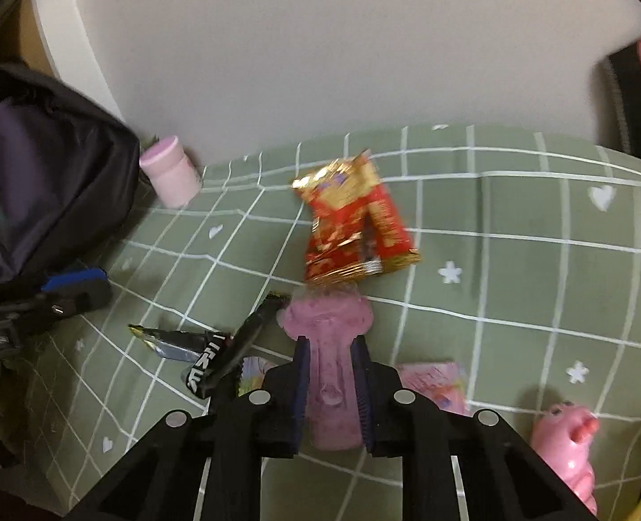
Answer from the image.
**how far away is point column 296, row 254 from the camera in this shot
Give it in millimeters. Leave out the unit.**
197

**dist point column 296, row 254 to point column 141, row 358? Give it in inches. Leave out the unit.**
5.7

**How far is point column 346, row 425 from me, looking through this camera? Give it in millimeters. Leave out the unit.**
99

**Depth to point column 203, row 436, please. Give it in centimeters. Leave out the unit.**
6.3

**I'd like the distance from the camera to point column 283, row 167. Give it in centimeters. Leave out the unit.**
23.9

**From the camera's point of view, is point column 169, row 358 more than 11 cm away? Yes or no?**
yes

